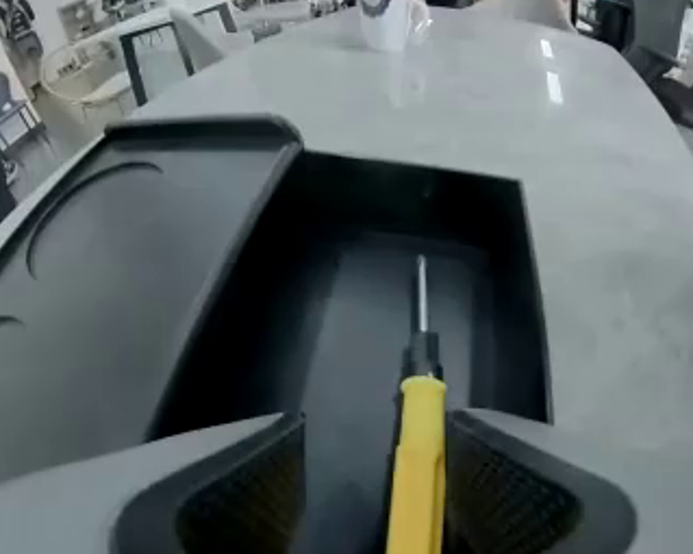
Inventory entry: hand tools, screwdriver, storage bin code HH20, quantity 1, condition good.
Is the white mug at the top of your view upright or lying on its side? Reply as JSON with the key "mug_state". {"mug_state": "upright"}
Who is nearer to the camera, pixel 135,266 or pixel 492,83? Pixel 135,266.
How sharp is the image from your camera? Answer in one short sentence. The image is somewhat soft and lacks fine detail, though the main objects are still clear.
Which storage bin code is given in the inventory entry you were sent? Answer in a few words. Bin code HH20
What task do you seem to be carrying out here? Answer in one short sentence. You seem to be picking up a yellow-handled screwdriver from an open black box, or placing it there.
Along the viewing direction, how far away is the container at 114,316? 11.0 centimetres.
